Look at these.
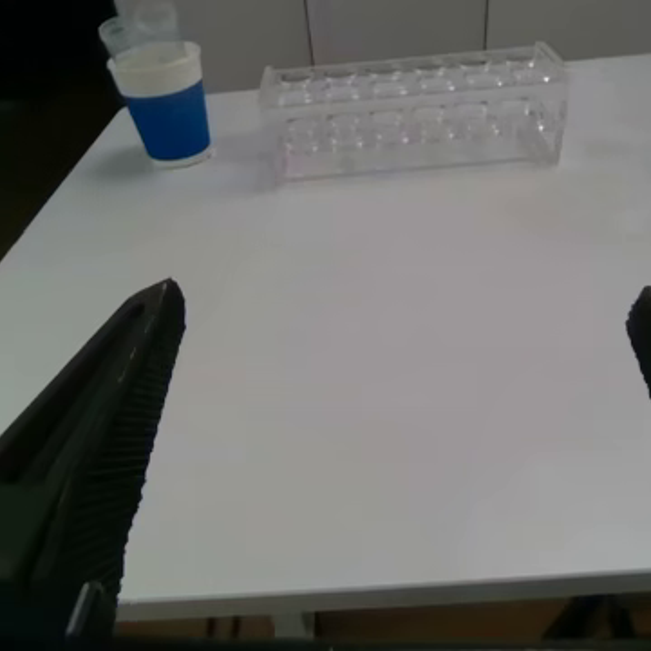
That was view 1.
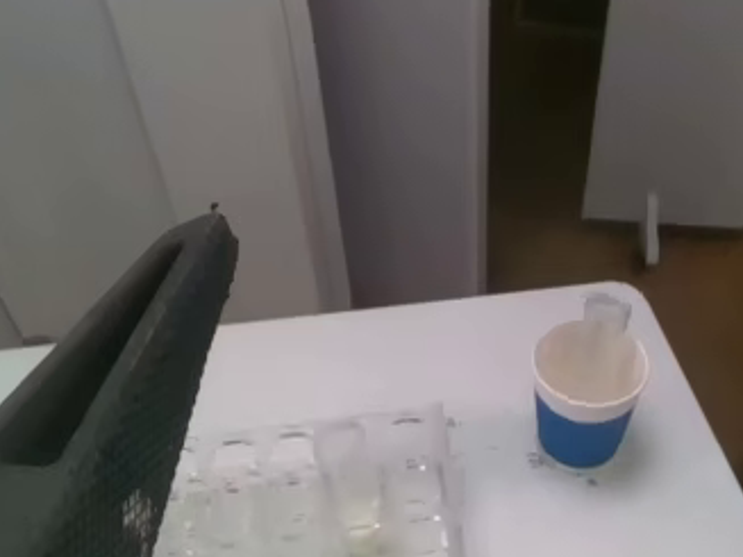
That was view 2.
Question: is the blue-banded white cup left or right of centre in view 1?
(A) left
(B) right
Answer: A

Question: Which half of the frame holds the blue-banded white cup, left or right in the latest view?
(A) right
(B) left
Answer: A

